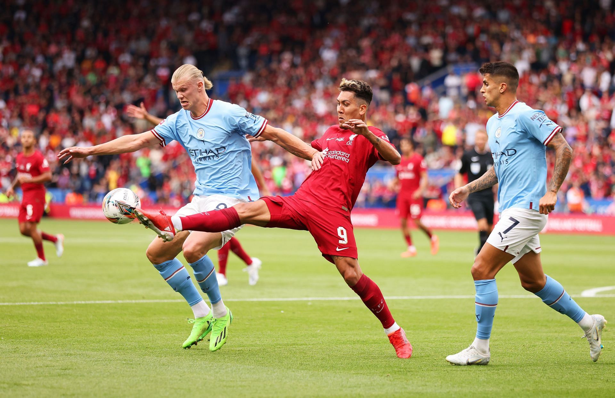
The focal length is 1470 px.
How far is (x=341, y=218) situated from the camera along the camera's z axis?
12.2 m

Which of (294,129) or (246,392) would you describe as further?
(294,129)

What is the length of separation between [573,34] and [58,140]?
24.9 m

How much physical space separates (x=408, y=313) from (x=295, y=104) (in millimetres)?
51177

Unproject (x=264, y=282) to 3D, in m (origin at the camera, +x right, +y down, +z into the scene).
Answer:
(-0.69, 1.33, 23.41)

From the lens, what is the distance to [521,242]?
1162 centimetres

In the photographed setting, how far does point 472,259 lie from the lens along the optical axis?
3133cm

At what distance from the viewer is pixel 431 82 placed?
64.2 metres

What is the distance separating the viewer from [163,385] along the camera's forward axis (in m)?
9.84

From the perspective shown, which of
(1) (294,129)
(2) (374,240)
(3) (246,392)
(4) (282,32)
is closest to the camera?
(3) (246,392)

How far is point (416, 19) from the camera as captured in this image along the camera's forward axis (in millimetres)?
70000

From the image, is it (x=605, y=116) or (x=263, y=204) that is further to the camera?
(x=605, y=116)

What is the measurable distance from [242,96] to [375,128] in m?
59.1

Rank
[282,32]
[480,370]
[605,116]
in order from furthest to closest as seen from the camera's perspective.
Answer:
[282,32], [605,116], [480,370]

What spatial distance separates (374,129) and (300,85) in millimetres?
58105

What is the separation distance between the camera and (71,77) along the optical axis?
3054 inches

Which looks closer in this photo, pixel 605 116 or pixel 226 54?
pixel 605 116

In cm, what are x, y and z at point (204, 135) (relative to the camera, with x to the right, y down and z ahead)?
(-94, -58, 1354)

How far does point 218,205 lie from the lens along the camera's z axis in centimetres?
1327

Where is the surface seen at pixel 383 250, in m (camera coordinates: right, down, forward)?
(1.87, 1.26, 36.31)

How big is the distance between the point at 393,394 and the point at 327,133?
399 centimetres

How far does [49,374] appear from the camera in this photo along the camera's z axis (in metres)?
10.3

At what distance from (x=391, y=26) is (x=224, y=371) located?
2405 inches
